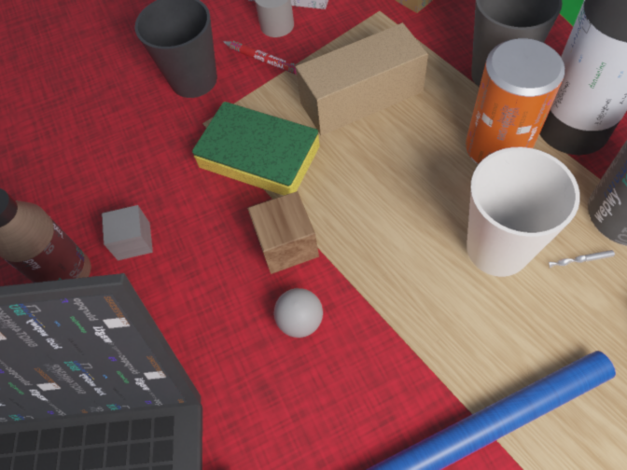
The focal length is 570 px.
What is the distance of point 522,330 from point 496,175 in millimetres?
139

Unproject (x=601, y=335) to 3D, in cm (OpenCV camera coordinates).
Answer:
(25.1, 8.8, 49.6)

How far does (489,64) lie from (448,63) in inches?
6.70

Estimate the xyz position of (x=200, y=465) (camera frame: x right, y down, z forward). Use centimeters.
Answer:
(-9.1, 18.5, 46.3)

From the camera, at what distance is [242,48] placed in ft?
2.227

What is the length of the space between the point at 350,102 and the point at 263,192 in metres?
0.130

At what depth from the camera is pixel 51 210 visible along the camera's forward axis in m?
0.603

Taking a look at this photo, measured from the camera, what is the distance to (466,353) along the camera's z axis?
1.633ft

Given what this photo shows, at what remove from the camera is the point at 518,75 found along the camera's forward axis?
48.4 centimetres

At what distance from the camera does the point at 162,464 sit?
0.464 meters

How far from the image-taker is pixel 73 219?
595 millimetres

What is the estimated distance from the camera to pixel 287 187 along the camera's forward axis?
0.569 m

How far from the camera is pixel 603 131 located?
55.4cm

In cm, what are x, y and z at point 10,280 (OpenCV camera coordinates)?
(-29.5, 4.4, 56.7)

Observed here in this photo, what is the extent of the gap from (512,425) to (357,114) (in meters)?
0.346

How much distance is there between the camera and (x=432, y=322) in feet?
1.685

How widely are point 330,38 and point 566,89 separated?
28.7 centimetres

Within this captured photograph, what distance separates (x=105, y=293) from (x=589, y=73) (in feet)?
1.418
